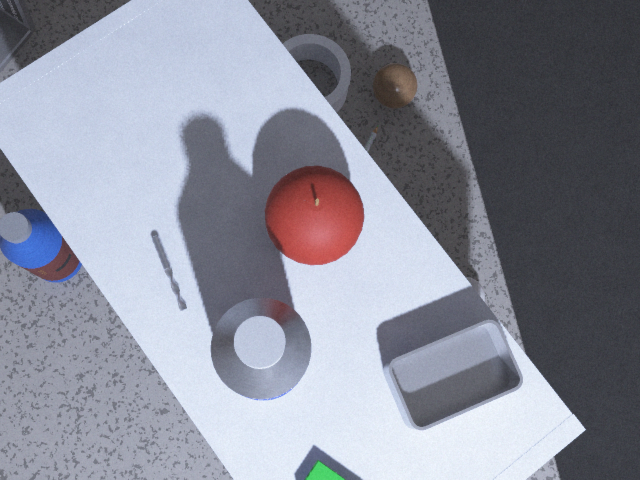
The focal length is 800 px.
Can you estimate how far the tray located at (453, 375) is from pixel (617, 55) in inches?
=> Approximately 65.0 in.
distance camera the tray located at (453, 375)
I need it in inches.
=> Approximately 24.2 in.
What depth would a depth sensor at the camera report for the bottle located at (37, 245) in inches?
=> Approximately 33.1 in.
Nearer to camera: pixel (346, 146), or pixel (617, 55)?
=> Pixel (346, 146).
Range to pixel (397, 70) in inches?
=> Approximately 39.1 in.
